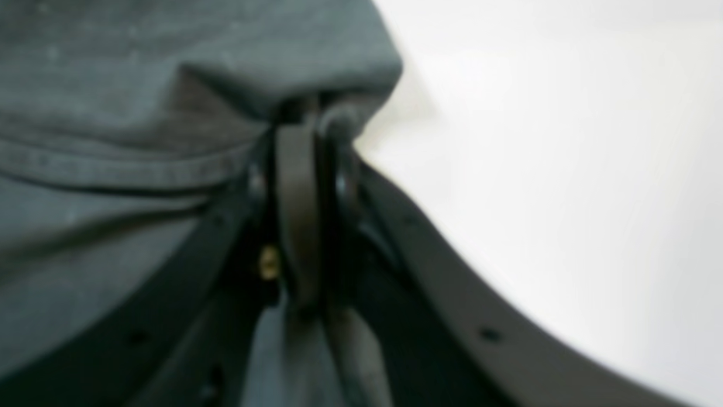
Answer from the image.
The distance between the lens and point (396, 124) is 11.3 centimeters.
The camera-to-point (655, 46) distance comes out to 11.9 centimeters.
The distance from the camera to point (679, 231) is 12.7 centimeters.
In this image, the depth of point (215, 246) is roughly 7.4 centimeters.
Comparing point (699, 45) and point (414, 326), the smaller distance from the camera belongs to point (414, 326).
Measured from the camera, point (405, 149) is 11.4 centimeters away.
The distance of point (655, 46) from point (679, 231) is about 5.1 centimeters.
